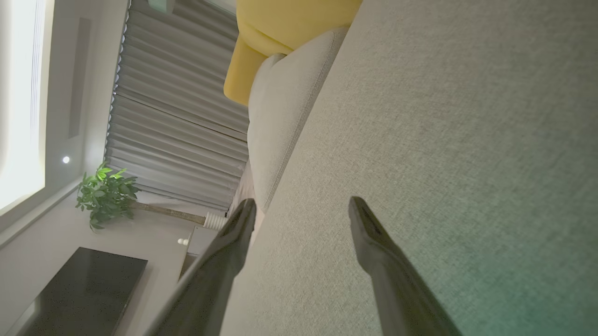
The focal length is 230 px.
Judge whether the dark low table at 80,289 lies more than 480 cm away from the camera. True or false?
False.
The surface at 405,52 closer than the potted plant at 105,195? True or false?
True.
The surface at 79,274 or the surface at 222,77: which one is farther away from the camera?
surface at 222,77
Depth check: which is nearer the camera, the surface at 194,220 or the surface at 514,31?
surface at 514,31
